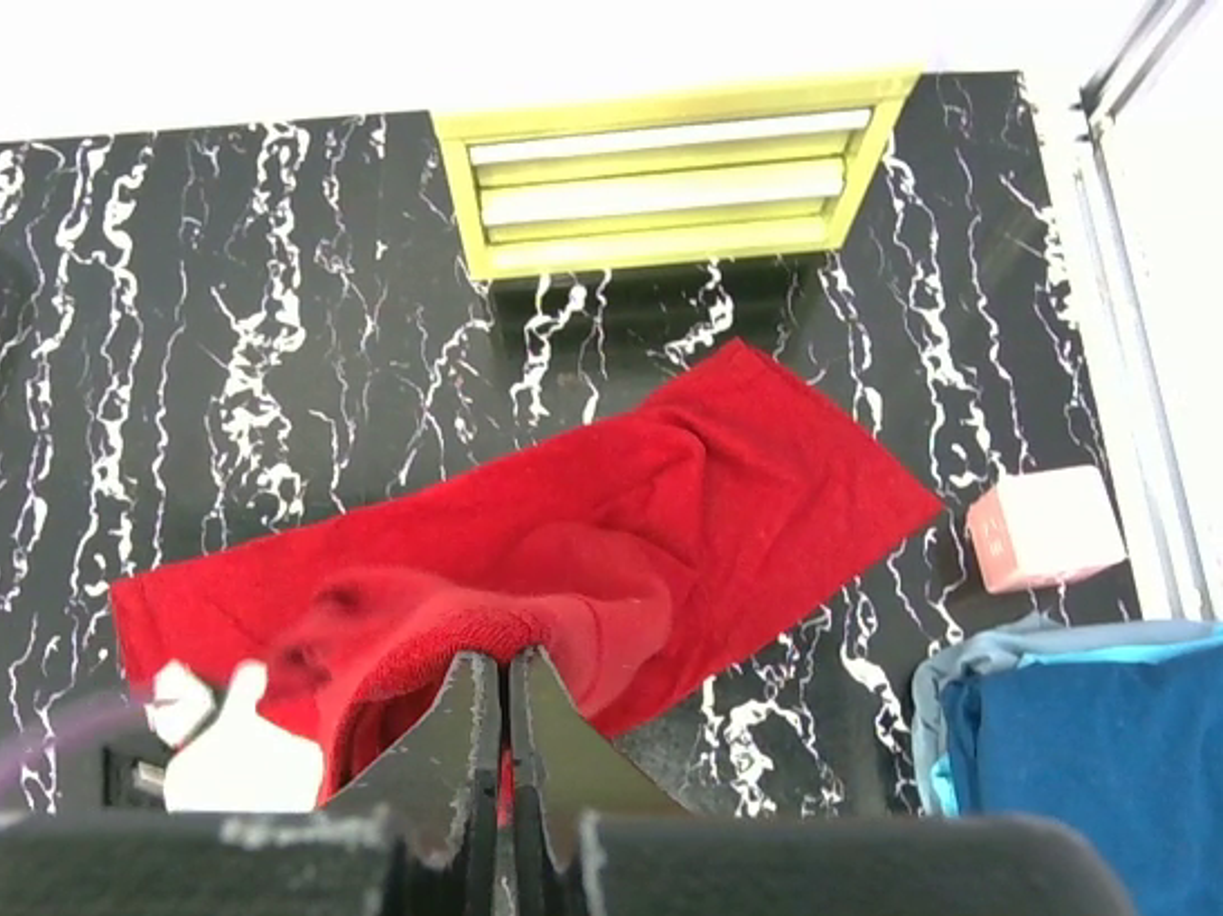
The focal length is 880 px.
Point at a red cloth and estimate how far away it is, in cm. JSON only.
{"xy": [657, 538], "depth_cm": 58.9}
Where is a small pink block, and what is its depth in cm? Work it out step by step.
Location: (1040, 527)
Endpoints: (1035, 473), (1054, 583)
Size in the image = sqrt((1054 - 1035)^2 + (583 - 473)^2) = 112 px
Actual size ≈ 6.7 cm
Distance = focal length * actual size / size in the image = 880 * 6.7 / 112 = 52.6 cm
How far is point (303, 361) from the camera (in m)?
0.66
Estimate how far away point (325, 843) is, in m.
0.03
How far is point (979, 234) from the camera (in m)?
0.64
